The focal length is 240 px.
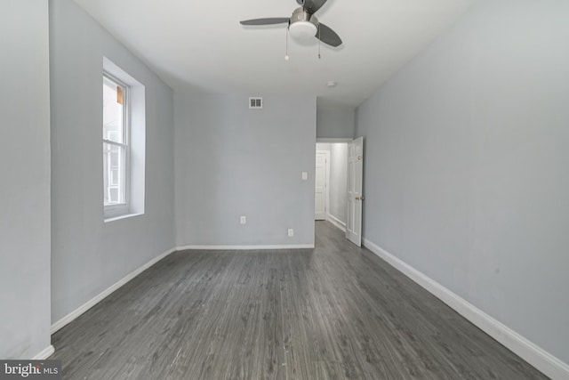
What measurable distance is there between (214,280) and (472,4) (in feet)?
12.2

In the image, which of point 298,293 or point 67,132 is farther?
point 298,293

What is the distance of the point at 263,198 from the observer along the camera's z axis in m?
4.31

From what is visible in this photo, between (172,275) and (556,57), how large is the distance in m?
3.97

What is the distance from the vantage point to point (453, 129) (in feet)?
7.59

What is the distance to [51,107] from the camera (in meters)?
1.88

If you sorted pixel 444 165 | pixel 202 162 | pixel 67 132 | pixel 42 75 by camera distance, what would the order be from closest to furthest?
pixel 42 75, pixel 67 132, pixel 444 165, pixel 202 162

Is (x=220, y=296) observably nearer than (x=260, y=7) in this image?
No

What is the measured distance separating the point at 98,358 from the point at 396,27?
3.68 meters

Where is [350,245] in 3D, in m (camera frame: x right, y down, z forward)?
(1.28, 1.06, 4.66)

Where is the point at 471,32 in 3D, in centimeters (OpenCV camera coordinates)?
(162, -136, 210)

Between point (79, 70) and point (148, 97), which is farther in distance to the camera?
point (148, 97)

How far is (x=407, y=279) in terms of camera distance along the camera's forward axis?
2982 millimetres

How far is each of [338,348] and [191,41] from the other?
3.22m

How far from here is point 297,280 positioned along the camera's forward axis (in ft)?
9.63

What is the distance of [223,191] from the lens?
4.27 meters

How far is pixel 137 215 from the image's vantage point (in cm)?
307

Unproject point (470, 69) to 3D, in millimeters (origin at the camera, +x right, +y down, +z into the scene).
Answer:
(1622, -1045, 2109)

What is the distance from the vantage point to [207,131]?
4219 mm

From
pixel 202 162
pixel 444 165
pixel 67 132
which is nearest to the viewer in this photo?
pixel 67 132

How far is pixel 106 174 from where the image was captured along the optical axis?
275 centimetres

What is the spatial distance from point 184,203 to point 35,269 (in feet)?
9.04

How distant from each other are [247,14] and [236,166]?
2429 millimetres
